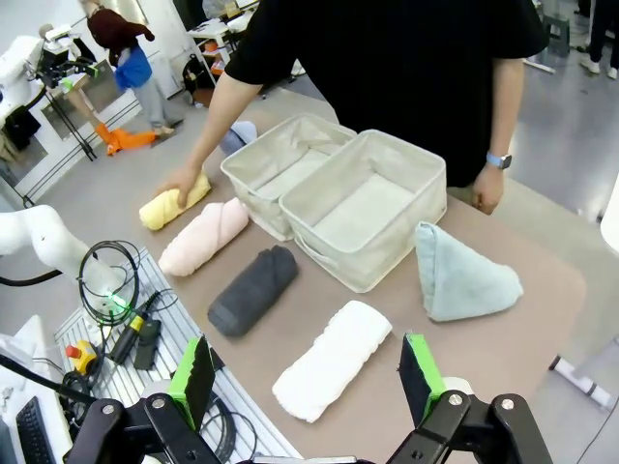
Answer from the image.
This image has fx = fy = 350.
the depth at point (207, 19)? approx. 3.48 meters
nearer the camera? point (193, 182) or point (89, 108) point (193, 182)
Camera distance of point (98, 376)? approx. 0.84 meters
